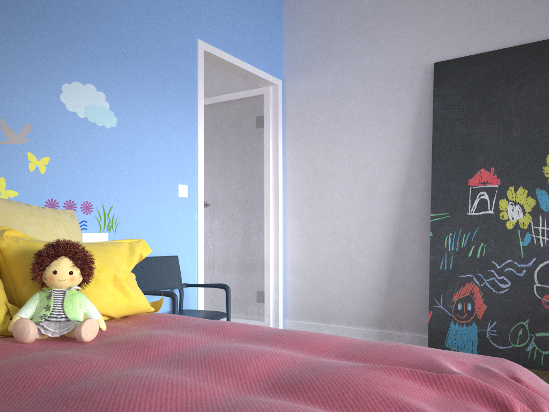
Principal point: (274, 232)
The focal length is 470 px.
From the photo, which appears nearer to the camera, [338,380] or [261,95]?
[338,380]

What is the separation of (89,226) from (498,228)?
2.44 metres

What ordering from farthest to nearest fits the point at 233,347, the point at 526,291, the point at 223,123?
the point at 223,123 > the point at 526,291 > the point at 233,347

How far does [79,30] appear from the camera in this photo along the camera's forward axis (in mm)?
2480

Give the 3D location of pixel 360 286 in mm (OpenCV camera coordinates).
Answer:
(663, 423, 3681)

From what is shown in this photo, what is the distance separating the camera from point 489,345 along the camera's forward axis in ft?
9.69

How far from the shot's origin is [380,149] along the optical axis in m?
3.60

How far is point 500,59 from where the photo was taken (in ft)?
10.2

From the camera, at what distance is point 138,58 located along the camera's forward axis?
2803mm

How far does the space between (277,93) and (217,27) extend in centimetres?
82

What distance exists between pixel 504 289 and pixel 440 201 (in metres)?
0.69

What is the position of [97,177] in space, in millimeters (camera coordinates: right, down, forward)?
(-957, -296, 2563)

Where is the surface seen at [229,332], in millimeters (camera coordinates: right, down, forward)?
(-149, 334, 1585)

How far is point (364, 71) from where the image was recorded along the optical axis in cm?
368

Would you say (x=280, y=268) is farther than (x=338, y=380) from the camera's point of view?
Yes

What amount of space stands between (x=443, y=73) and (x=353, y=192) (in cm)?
105

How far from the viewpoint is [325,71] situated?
152 inches

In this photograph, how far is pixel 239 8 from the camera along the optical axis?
3.60 meters

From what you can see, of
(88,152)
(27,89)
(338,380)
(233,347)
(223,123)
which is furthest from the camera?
(223,123)

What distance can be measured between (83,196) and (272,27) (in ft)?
7.67

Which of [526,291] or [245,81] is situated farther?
[245,81]

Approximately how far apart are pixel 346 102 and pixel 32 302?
2.91m

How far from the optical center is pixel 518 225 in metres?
2.93
